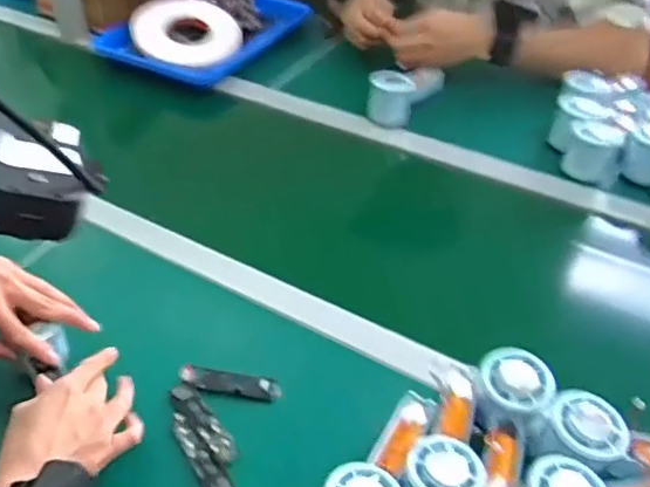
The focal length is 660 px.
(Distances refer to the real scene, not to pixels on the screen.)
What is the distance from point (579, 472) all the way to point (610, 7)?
80.7cm

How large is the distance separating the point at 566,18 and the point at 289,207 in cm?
55.0

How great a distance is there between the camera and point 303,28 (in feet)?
3.882

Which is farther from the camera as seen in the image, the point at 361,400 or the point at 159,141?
the point at 159,141

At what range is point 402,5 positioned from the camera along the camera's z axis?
52.30 inches

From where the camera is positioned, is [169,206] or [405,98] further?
[169,206]

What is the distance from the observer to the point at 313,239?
46.88 inches

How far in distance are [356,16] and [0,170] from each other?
2.749ft

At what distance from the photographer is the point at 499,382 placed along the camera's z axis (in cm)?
57.3

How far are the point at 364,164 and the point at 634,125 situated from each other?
0.383m

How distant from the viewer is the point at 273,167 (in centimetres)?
114.0

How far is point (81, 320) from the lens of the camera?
1.983 feet

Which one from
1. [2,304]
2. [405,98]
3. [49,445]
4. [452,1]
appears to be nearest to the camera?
[49,445]

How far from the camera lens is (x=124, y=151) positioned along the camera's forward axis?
138.1 centimetres

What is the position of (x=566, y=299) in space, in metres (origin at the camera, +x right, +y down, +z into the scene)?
(0.385, 0.089, 1.089)

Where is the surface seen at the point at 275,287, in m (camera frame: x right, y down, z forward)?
(-0.055, 0.048, 0.716)

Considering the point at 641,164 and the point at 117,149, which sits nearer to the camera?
the point at 641,164

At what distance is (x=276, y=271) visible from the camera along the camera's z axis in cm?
125.0

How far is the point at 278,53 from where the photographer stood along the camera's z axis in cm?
118.0

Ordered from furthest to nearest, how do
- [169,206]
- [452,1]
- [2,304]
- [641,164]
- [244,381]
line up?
1. [169,206]
2. [452,1]
3. [641,164]
4. [244,381]
5. [2,304]

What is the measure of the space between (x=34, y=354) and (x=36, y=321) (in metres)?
0.031

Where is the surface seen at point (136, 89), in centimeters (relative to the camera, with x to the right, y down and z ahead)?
(-36.3, -29.6, 124.1)

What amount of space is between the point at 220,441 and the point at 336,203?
2.035ft
